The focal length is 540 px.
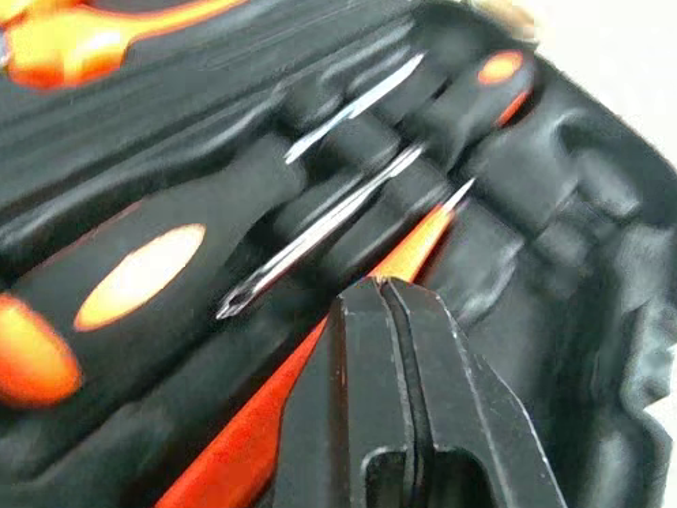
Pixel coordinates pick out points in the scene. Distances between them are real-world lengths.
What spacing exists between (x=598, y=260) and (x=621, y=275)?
1.3 cm

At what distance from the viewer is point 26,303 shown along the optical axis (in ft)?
0.302

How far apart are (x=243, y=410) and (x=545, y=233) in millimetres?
130

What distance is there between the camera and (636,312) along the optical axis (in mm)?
152

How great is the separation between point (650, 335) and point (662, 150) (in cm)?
10.3

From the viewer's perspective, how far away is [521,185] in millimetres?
180

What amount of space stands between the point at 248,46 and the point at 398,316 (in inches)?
4.32

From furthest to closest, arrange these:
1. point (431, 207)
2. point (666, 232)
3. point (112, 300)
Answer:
point (666, 232) > point (431, 207) > point (112, 300)

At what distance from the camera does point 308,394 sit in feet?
0.215

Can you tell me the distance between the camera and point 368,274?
5.55 inches

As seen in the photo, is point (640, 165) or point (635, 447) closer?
point (635, 447)

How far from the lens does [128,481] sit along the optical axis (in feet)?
0.283

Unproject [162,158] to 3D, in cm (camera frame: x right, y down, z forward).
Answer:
(-4.1, -2.3, 12.7)

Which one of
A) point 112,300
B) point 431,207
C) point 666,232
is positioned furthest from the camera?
point 666,232

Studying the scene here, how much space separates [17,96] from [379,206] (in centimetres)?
9.1

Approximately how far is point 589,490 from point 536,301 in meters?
0.066

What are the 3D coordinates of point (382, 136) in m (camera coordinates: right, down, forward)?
(0.013, -0.035, 0.162)

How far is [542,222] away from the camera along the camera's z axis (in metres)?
0.176

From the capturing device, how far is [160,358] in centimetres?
11.1

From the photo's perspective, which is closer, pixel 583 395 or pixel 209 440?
pixel 209 440

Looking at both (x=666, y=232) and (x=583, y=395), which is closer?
(x=583, y=395)

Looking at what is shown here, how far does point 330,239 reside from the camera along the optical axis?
139mm

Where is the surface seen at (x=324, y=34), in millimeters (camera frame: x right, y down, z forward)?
(-4, -71, 176)
